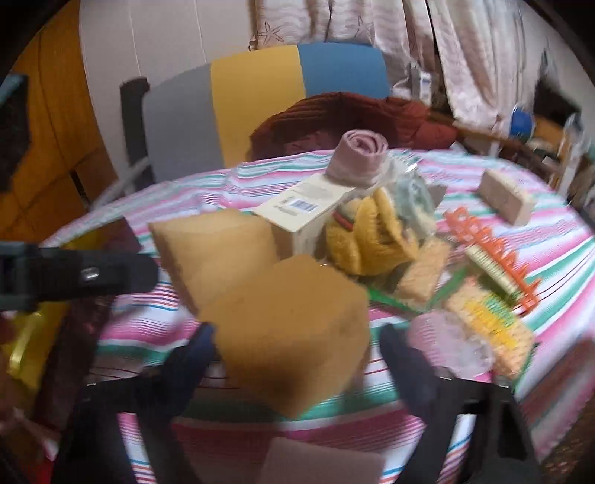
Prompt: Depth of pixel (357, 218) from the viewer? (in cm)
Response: 15.5cm

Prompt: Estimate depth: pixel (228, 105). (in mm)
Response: 751mm

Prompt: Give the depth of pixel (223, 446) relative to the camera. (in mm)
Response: 102mm

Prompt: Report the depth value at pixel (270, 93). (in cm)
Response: 73.3cm

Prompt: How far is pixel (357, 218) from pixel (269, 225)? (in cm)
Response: 6.5cm

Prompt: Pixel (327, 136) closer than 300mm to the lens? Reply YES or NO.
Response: NO

